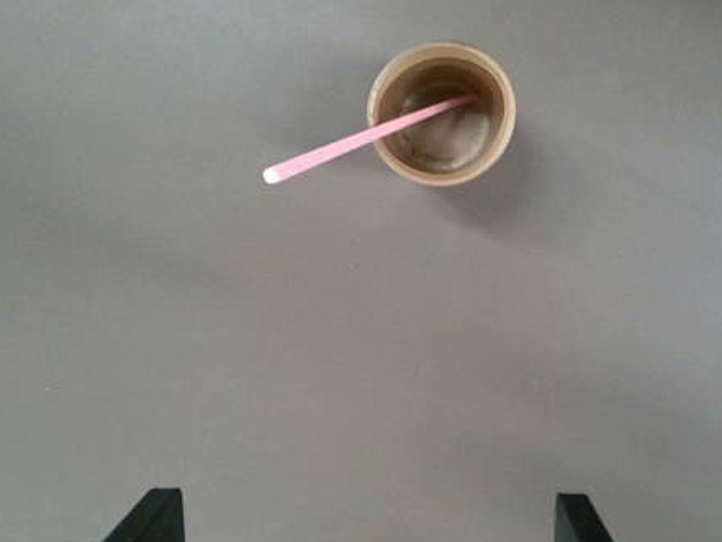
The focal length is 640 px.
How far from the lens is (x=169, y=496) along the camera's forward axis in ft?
0.48

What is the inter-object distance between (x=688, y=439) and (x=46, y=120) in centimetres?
56.4

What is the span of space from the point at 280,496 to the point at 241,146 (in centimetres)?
29.0

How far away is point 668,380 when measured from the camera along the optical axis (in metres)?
0.48

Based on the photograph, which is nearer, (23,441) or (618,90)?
(618,90)

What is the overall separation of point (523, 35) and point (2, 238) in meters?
0.43

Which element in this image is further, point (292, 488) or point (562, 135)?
point (292, 488)

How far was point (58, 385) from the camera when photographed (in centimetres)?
54.5

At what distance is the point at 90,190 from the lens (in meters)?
0.51

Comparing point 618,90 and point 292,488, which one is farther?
point 292,488

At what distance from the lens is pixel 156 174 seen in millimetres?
504

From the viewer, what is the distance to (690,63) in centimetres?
44.0

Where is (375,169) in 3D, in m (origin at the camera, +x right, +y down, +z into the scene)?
(0.012, -0.077, 0.482)

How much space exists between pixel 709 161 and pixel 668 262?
0.08 meters

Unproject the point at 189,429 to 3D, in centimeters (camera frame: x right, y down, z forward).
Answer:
(-14.2, 13.2, 53.8)

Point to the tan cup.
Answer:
(442,112)

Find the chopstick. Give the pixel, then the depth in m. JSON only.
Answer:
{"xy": [341, 149], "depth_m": 0.327}

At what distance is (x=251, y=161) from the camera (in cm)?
49.3

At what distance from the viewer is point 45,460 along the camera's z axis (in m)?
0.56
